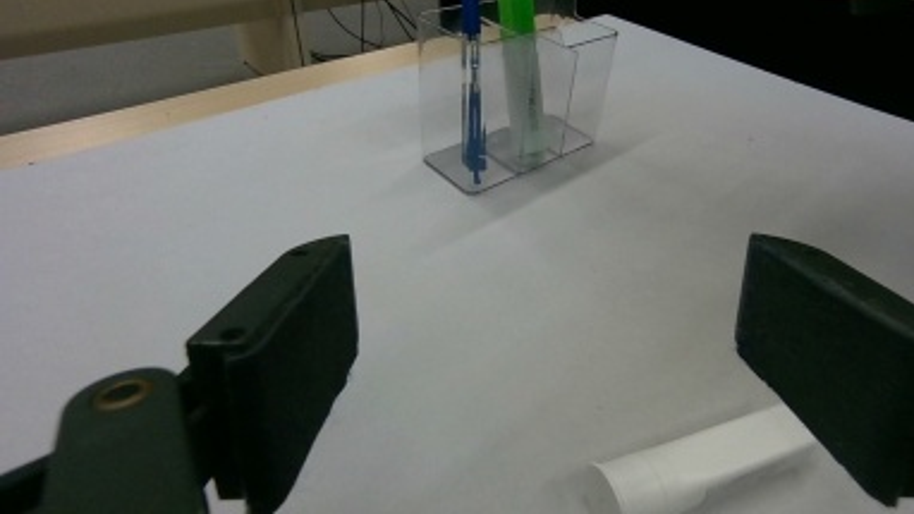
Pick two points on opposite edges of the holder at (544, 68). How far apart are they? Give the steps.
True size ≈ 13.2 cm
Opposite edges: (422, 107), (608, 74)
Size in the image = √((608 − 422)² + (107 − 74)²) = 189 px
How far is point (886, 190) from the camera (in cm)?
38.4
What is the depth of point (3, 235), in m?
0.28
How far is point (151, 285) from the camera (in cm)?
26.1
